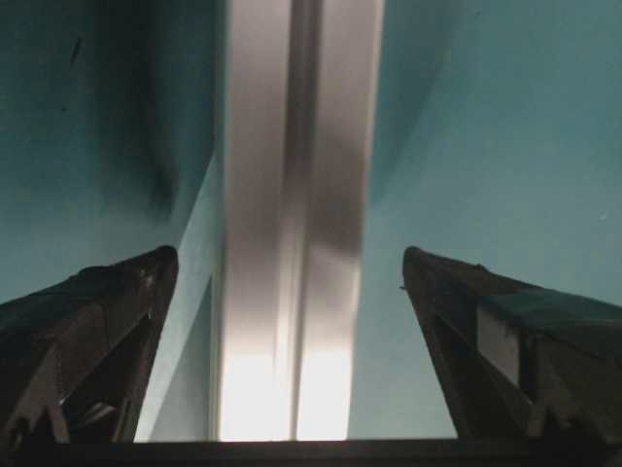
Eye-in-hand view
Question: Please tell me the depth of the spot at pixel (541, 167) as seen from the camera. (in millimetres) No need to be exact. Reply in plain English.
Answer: Around 188 millimeters.

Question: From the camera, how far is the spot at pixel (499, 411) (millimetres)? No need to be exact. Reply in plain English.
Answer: 128 millimeters or so.

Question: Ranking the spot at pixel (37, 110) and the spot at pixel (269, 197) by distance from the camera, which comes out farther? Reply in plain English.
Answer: That's the spot at pixel (37, 110).

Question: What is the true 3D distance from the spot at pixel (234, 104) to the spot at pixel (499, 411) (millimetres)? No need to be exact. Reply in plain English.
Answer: About 83 millimeters apart.

